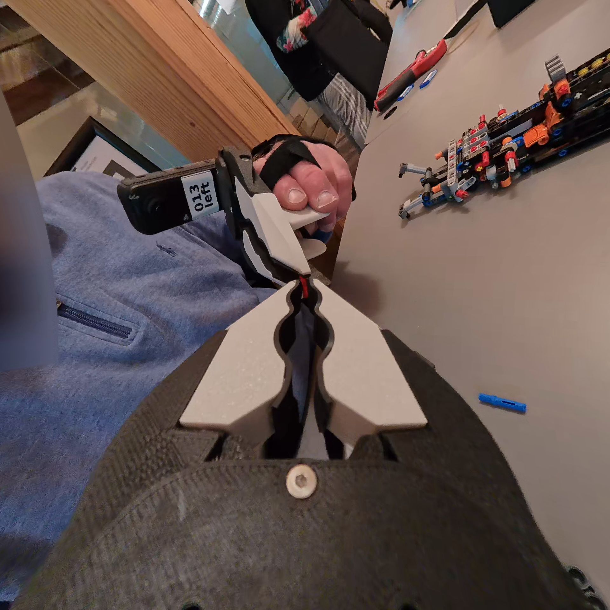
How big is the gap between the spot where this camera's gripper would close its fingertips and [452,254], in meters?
0.182

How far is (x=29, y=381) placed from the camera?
8.21 inches

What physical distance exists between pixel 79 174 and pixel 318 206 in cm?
34.8

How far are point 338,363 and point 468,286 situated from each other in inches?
7.85

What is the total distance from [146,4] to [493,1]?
1.863ft

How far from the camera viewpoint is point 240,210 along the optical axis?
0.220 meters

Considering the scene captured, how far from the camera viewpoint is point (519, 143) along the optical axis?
0.235 m

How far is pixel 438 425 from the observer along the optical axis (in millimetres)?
64

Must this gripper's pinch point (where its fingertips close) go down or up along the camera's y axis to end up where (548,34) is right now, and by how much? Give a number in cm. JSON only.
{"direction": "up", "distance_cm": 32.7}

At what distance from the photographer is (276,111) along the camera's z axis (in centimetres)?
60.8

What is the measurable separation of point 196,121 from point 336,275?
0.459 metres

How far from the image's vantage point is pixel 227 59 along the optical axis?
1.771 feet

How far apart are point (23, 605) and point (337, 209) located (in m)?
0.249

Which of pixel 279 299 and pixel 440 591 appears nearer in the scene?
pixel 440 591

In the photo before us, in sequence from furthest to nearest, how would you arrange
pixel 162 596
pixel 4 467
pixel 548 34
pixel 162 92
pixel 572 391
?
1. pixel 162 92
2. pixel 548 34
3. pixel 4 467
4. pixel 572 391
5. pixel 162 596

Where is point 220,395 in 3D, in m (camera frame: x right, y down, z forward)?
(-0.023, 0.025, 0.070)

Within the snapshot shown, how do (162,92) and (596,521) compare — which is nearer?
(596,521)

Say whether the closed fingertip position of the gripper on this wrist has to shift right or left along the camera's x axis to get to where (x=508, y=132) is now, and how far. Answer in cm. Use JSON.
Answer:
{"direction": "right", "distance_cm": 19.7}

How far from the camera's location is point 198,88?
0.486 meters

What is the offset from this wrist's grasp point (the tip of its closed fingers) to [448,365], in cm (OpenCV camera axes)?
(11.3, 6.3, 5.0)

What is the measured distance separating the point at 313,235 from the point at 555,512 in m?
0.234

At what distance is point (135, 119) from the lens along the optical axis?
287.6 centimetres

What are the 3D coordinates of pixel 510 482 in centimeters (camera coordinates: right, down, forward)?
(4.3, 3.7, 5.3)

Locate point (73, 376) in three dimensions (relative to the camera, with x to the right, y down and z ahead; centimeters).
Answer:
(-20.3, 6.2, 22.4)

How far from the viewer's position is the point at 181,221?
0.776 ft

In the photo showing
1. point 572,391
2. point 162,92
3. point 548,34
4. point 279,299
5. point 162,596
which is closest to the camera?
point 162,596

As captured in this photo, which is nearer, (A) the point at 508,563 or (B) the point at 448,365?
(A) the point at 508,563
